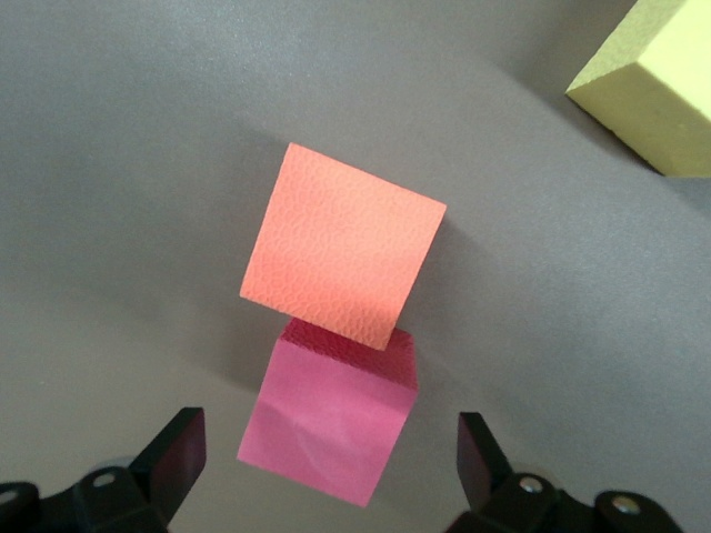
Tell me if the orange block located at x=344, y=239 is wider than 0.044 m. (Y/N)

Y

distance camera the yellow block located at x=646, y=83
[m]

0.147 m or so.

